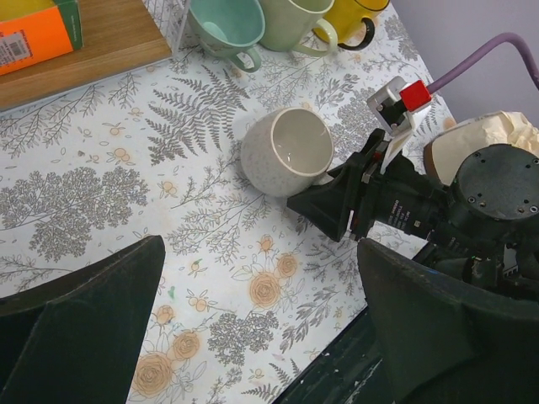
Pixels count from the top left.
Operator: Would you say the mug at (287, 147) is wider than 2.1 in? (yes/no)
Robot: yes
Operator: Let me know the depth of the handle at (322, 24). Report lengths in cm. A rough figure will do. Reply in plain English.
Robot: From the viewpoint of this photo, the handle at (322, 24) is 40 cm away.
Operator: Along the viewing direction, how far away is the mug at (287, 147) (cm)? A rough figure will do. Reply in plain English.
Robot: In this image, the depth of the mug at (287, 147) is roughly 39 cm.
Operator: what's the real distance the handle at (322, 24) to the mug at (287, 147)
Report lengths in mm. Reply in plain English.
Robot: Measured in 3D, the distance from the handle at (322, 24) to the mug at (287, 147) is 158 mm.
